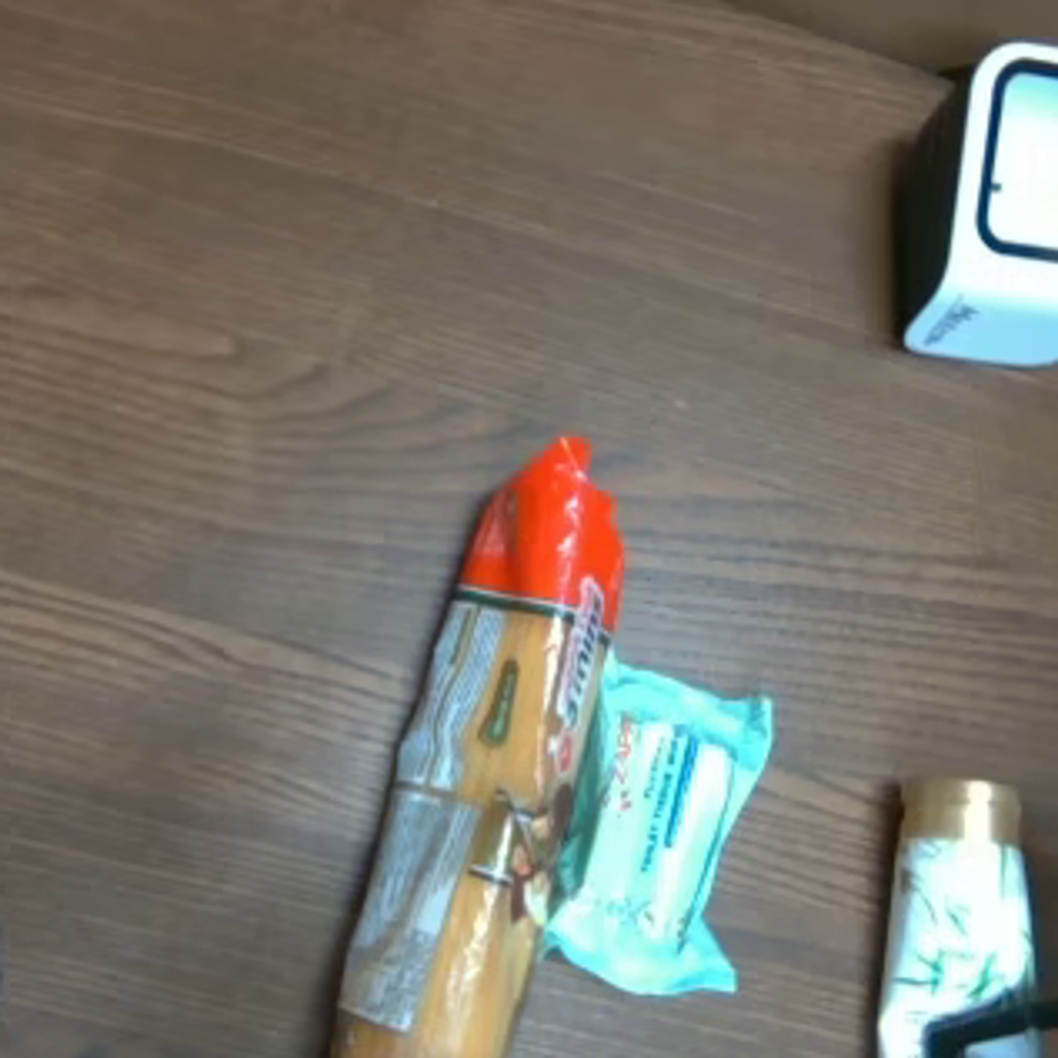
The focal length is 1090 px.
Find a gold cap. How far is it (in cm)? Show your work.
Position in the image: (962, 809)
Endpoints: (905, 808), (1018, 812)
Apparent size = √((1018 - 905)² + (812 - 808)²) = 113 px
Real size ≈ 4.5 cm
Depth = focal length · real size / apparent size = 1090 · 4.5 / 113 = 43.4 cm
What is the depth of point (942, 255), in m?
0.489
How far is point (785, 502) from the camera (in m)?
0.502
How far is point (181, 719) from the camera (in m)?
0.432
